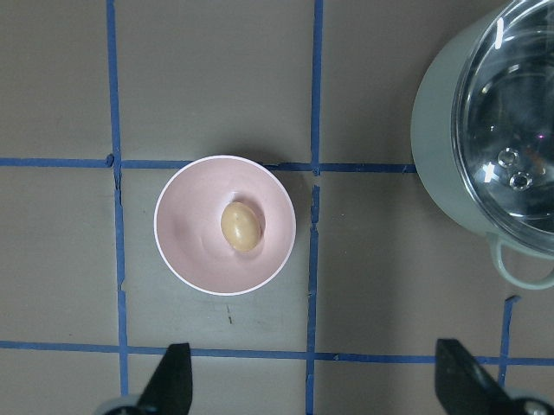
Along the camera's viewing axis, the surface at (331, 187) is 0.479 m out.
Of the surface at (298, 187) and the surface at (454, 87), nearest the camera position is the surface at (454, 87).
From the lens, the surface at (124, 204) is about 0.491 m away.
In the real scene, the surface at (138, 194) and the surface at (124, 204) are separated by 0.023 m, point to point.
